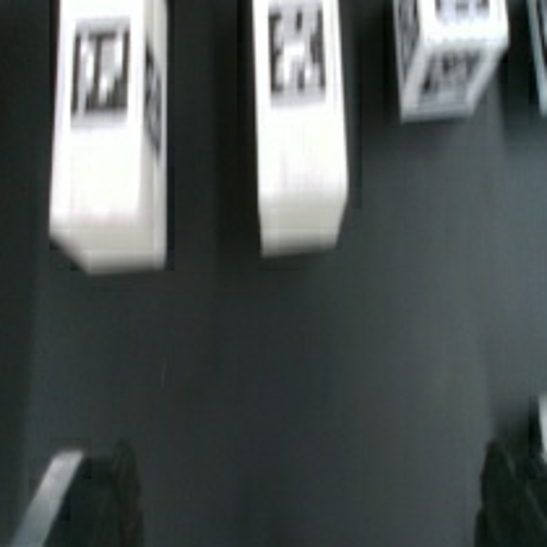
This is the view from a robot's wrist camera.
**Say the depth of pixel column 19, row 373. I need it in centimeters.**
16.2 centimeters

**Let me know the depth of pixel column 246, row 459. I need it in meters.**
0.158 meters

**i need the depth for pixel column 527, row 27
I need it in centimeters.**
18.2 centimeters

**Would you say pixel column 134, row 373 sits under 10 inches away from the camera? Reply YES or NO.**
YES

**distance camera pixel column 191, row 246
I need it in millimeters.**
169 millimeters

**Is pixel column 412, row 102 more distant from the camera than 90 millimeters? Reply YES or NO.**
YES

